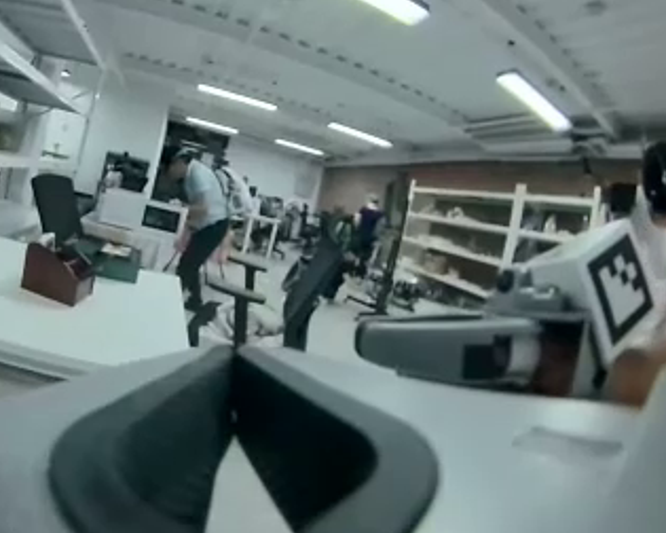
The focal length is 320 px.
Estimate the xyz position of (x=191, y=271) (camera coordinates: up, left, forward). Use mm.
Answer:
(-74, 1070, 2324)

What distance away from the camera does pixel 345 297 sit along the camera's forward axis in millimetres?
4534

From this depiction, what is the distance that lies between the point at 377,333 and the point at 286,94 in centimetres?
489.4

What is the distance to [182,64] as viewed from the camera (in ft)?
12.19

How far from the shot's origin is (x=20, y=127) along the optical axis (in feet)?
3.65

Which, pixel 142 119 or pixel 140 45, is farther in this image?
pixel 142 119

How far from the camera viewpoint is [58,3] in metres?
0.79

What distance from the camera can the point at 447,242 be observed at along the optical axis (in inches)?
191.90

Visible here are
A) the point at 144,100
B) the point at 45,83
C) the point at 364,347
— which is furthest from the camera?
the point at 144,100

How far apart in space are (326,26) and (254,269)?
2.46 meters

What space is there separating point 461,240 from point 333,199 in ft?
6.89

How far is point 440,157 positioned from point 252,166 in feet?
9.99

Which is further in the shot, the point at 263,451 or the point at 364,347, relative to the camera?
the point at 364,347

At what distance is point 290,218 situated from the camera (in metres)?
5.09

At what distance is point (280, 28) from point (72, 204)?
268.1cm

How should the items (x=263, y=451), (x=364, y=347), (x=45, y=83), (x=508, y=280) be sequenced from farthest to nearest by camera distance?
(x=45, y=83) > (x=508, y=280) > (x=364, y=347) > (x=263, y=451)

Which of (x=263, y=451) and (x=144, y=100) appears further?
(x=144, y=100)

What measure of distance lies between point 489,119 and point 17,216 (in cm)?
521.7

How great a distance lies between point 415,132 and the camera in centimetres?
496.0

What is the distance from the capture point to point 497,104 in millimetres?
3634

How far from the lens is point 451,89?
3529mm

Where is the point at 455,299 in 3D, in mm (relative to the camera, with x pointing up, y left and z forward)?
(-489, -1729, 4772)

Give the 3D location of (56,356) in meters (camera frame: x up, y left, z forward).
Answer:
(-0.188, 0.455, 0.424)
